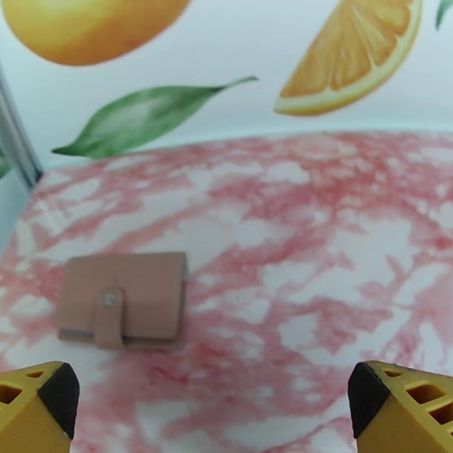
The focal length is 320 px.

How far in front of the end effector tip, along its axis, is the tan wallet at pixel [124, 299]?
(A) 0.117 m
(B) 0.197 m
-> (A)
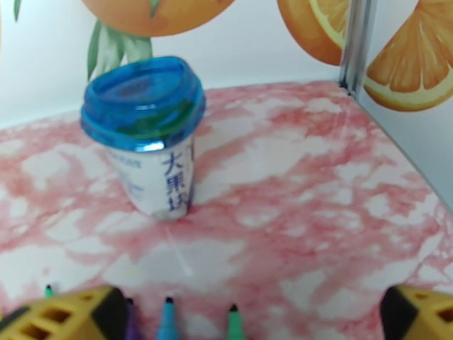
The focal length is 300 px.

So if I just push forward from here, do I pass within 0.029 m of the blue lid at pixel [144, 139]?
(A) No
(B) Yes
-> (A)
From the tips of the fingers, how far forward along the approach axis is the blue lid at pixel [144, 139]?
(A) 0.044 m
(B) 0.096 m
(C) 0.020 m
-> (B)
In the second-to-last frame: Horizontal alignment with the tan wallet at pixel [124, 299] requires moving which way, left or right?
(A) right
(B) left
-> (B)
